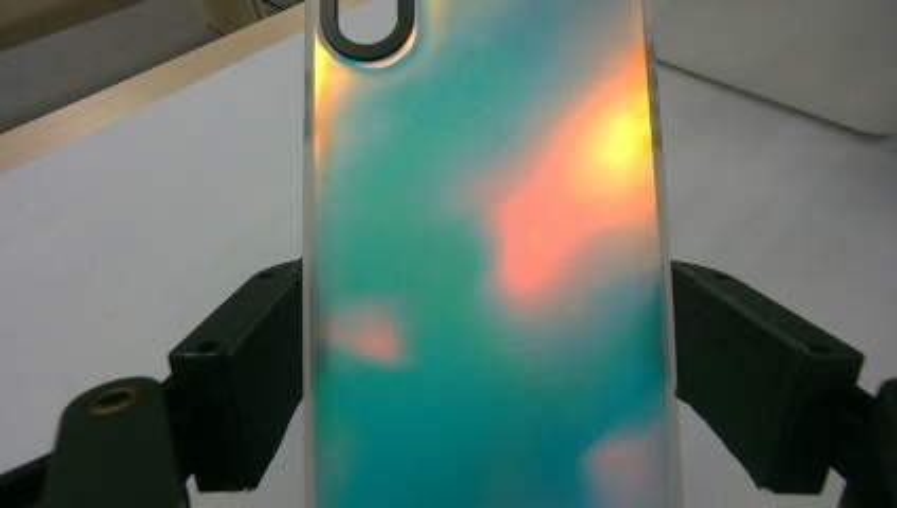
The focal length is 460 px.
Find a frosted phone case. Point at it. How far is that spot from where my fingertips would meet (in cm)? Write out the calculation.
Where the fingertips would meet: pixel (487, 284), depth ~ 11.4 cm
Frosted phone case: pixel (487, 401), depth ~ 8.0 cm
Forward = object depth - fingertip depth = 8.0 - 11.4 = -3.4 cm
Right of the fingertips ~ -0.3 cm
Down from the fingertips ~ 1.8 cm
Total distance = sqrt(forward**2 + right**2 + down**2) = sqrt((-3.4)**2 + (-0.3)**2 + 1.8**2) = 3.9 cm
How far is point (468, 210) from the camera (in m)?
0.08
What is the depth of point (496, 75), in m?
0.08
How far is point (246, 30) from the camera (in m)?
0.43
